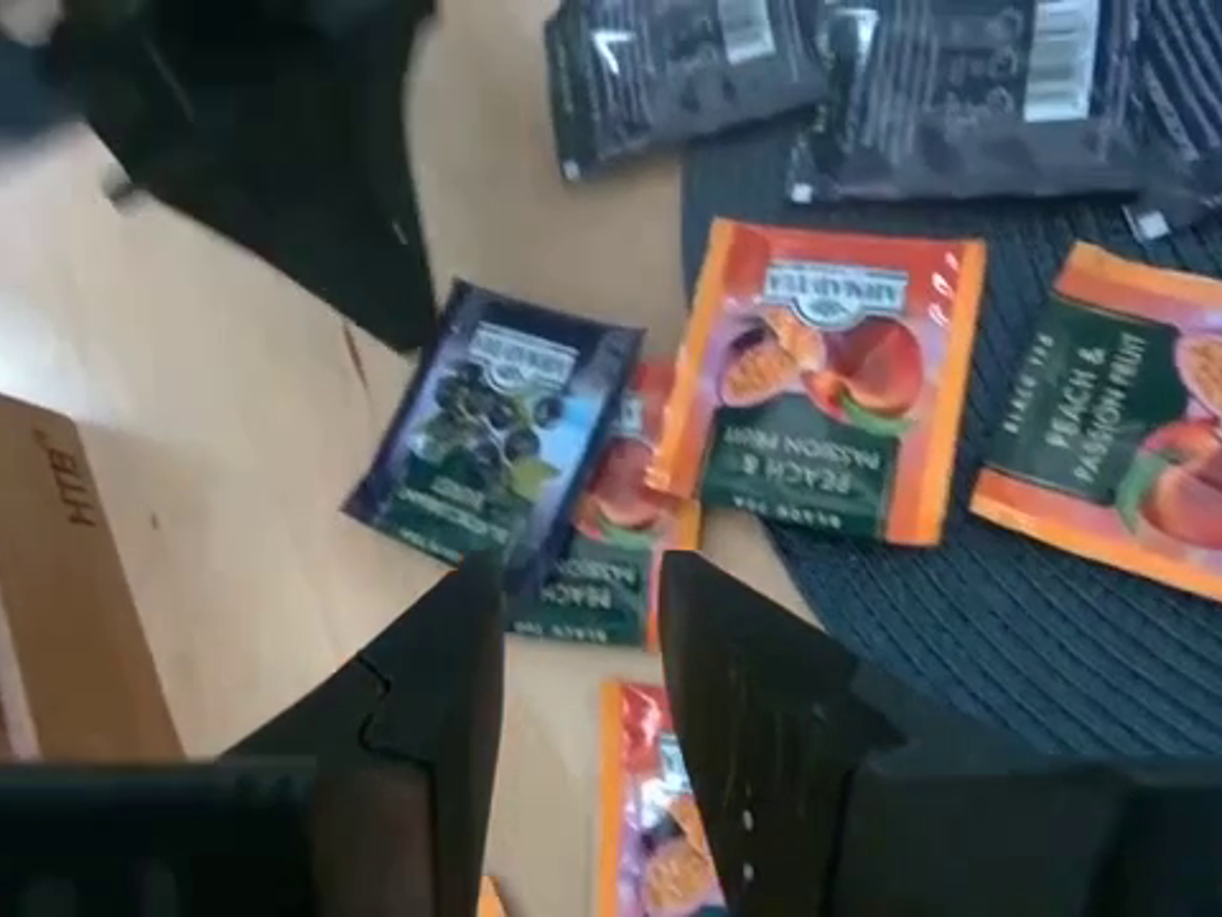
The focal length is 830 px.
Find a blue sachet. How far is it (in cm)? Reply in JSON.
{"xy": [507, 434], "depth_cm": 22.2}
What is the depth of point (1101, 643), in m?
0.170
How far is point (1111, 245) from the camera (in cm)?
18.6
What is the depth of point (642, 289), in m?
0.230
